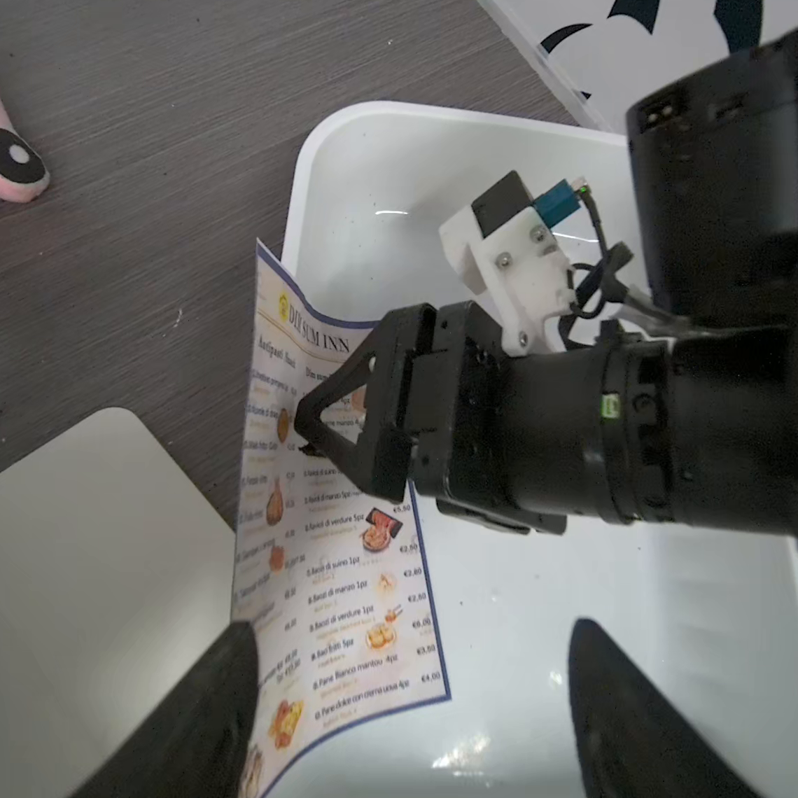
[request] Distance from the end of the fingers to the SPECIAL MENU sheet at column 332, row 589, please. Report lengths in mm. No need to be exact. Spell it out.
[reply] one hundred sixty-one millimetres
